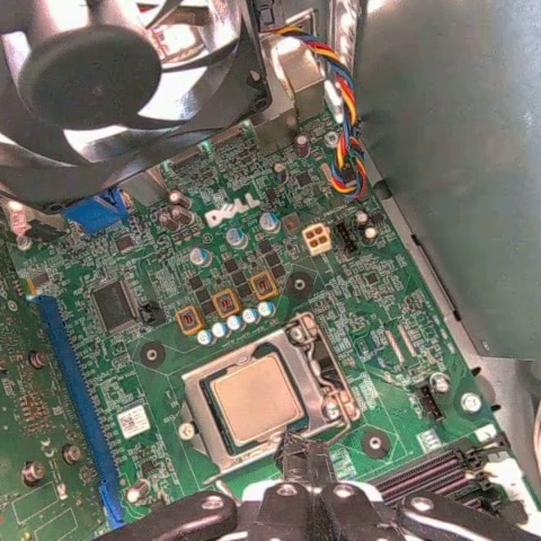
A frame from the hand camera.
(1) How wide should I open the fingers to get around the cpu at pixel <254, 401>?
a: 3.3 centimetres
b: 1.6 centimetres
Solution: a
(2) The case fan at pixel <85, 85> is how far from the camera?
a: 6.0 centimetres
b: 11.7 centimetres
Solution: b
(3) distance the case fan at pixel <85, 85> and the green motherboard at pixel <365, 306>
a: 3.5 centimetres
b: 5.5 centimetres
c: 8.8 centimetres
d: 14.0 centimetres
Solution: d
